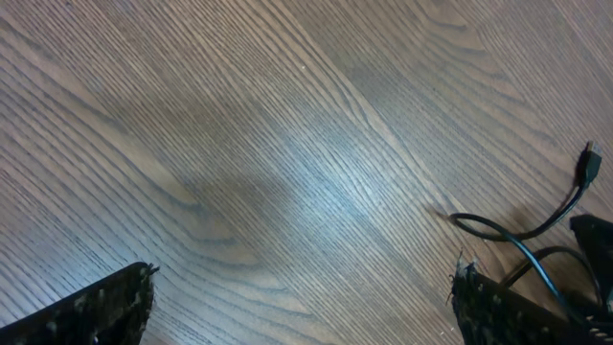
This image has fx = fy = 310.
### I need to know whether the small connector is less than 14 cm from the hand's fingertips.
No

